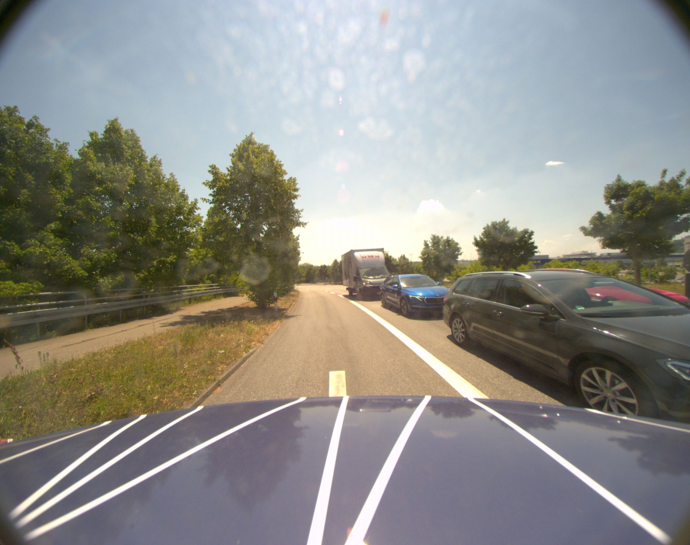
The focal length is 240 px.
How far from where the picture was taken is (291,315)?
35.9 feet

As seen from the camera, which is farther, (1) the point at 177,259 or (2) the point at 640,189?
(2) the point at 640,189

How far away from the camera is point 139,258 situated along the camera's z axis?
1014 centimetres

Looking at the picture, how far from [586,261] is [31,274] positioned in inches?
2208

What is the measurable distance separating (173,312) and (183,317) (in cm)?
246

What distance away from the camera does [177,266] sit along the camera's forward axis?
1152 cm

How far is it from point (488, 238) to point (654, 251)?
1430cm

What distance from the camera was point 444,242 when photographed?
134ft

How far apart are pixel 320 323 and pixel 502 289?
6051 millimetres

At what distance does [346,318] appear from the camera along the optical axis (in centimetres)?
930

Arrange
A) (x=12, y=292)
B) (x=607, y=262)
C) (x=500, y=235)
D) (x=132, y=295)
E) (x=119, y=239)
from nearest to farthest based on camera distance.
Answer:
(x=12, y=292) < (x=132, y=295) < (x=119, y=239) < (x=500, y=235) < (x=607, y=262)

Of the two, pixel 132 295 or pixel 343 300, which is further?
pixel 343 300

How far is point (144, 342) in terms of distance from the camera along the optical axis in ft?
20.8

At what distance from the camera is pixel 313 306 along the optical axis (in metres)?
13.8

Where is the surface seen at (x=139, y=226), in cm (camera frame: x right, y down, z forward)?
(-895, -209, 1049)

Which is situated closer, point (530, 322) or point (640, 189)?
point (530, 322)

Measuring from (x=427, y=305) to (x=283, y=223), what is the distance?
300 inches

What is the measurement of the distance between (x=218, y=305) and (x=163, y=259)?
470cm

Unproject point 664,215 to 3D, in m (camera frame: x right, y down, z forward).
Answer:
(21.03, -3.97, 16.03)

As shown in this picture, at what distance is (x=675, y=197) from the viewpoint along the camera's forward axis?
16.3m

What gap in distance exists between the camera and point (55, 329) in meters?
6.88

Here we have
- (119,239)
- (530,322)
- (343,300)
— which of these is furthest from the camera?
(343,300)

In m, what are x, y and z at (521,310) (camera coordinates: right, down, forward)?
(3.41, 0.69, 4.71)
